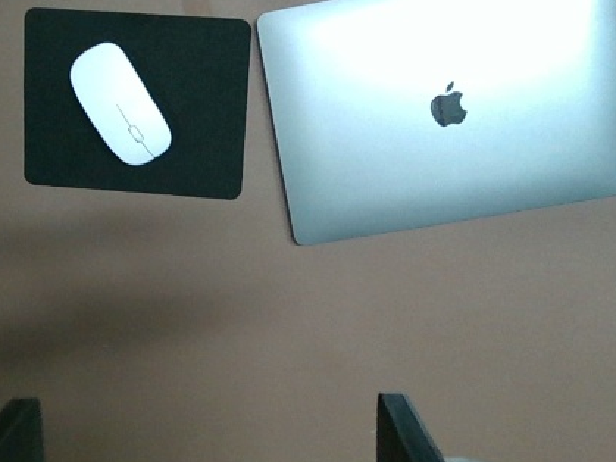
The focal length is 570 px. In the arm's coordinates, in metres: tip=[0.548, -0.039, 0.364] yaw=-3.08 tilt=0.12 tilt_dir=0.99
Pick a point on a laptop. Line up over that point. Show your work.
Laptop: at (452, 99)
Spot straight below the gripper: (265, 188)
Offset right in the image: about 0.165 m
Offset up in the image: about 0.079 m
Image right, in the arm's axes = (cos(yaw), sin(yaw)) = (cos(-3.08), sin(-3.08)) = (-0.998, -0.062)
Image up, in the arm's axes = (-sin(yaw), cos(yaw)) = (0.062, -0.998)
Move = offset right * image right + offset up * image up = 0.165 * (-0.998, -0.062) + 0.079 * (0.062, -0.998) = (-0.160, -0.089) m
New position = tip + move = (0.548, -0.039) + (-0.160, -0.089) = (0.388, -0.128) m
Length of the move = sqrt((-0.160)^2 + (-0.089)^2) = 0.183 m
Already lined up (within 0.02 m)? 0.183 >= 0.02, so no
